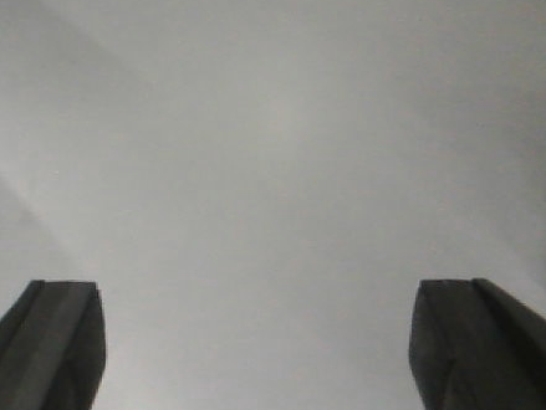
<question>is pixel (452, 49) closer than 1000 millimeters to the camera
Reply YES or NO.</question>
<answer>NO.</answer>
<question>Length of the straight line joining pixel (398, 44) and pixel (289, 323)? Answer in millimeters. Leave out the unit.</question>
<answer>1045</answer>
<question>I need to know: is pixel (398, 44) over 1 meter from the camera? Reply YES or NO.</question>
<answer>YES.</answer>
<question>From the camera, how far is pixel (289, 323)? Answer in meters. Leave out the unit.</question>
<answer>1.262</answer>
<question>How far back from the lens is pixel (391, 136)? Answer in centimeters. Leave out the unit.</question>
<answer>162.7</answer>
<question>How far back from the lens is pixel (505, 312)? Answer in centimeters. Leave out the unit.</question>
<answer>11.9</answer>
